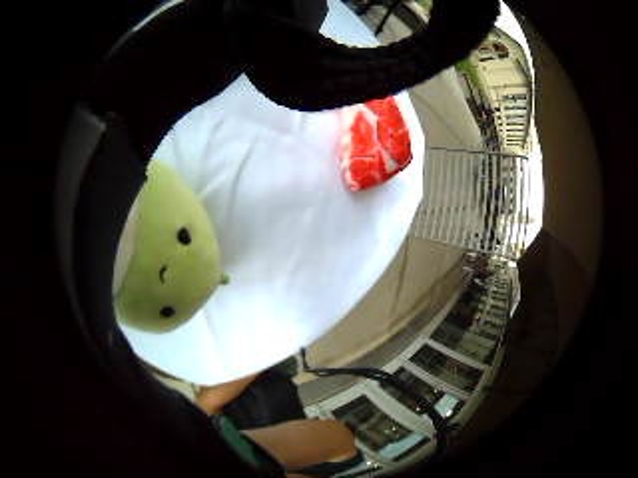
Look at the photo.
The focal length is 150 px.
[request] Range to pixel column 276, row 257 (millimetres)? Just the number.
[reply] 148
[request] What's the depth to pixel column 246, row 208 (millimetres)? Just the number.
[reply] 127
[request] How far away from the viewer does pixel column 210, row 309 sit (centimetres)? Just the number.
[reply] 12.3
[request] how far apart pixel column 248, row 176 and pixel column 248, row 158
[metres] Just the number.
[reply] 0.017
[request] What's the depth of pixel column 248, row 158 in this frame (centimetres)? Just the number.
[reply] 11.9
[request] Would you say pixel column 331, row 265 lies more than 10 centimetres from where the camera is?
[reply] Yes.
